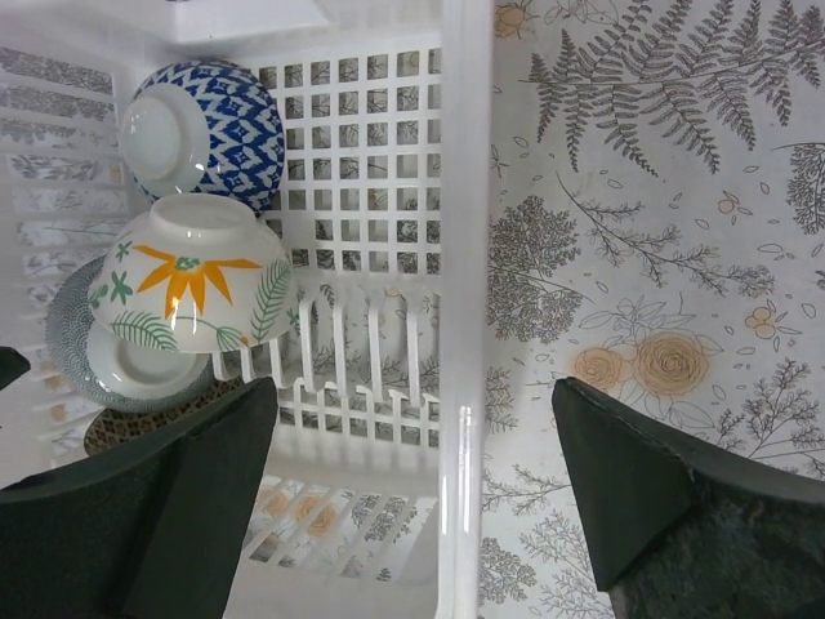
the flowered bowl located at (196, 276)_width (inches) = 3.9
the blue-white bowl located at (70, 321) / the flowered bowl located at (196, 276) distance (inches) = 4.3
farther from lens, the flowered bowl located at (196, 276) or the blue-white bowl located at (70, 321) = blue-white bowl
